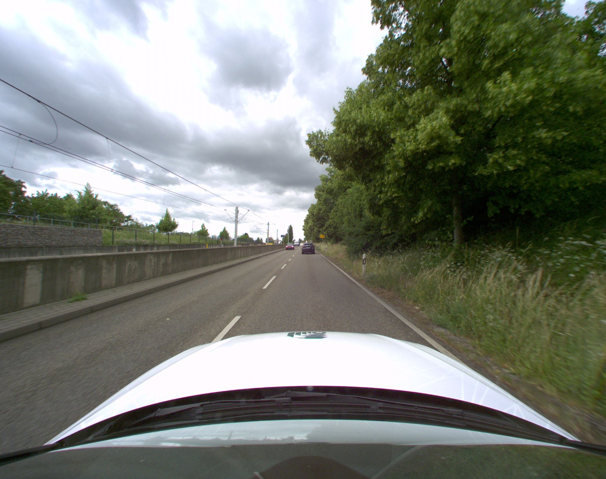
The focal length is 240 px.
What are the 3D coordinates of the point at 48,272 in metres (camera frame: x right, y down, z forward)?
(-5.75, 0.74, 5.38)

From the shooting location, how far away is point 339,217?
19.6m

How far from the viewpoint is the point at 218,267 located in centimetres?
1376

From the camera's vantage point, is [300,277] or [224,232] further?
[224,232]

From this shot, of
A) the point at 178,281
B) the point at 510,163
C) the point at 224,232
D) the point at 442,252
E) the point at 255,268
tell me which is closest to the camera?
the point at 510,163

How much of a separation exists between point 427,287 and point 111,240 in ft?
76.6

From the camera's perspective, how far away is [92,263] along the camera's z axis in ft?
21.4

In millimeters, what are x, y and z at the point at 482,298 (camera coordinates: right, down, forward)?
(3193, 1039, 4224)

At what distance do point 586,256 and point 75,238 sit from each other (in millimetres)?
23354

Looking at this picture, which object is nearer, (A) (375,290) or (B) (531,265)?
(B) (531,265)

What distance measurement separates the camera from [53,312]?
4.92 m

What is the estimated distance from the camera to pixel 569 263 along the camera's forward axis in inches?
194

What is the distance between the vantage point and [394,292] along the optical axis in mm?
7346

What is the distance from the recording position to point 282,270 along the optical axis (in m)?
13.2

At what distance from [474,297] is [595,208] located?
206 inches

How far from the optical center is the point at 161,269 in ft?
31.6

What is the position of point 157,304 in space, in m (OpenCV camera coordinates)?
(-3.75, 1.65, 6.14)

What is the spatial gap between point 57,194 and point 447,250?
62025 mm

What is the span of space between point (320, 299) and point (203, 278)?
20.9ft

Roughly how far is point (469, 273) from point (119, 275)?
33.0 ft

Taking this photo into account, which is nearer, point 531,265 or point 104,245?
point 531,265

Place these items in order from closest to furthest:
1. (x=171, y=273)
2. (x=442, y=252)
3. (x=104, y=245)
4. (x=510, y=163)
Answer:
(x=510, y=163)
(x=442, y=252)
(x=171, y=273)
(x=104, y=245)

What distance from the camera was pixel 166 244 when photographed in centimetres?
2588
